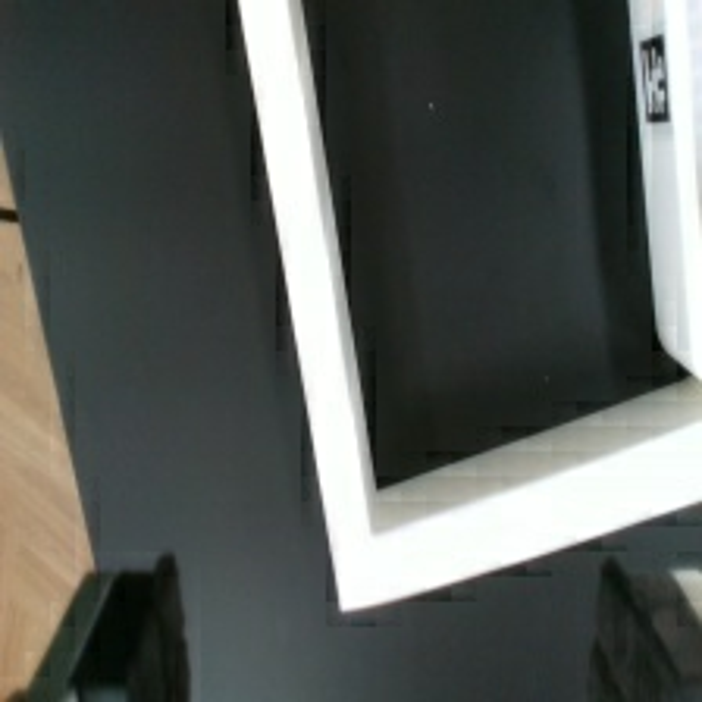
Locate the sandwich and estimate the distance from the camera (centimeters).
I don't see any sandwich in this image.

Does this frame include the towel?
No

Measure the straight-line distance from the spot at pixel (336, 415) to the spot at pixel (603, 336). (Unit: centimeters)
Roughly 12.8 centimetres

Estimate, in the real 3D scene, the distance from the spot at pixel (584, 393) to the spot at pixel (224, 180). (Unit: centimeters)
Roughly 18.6 centimetres

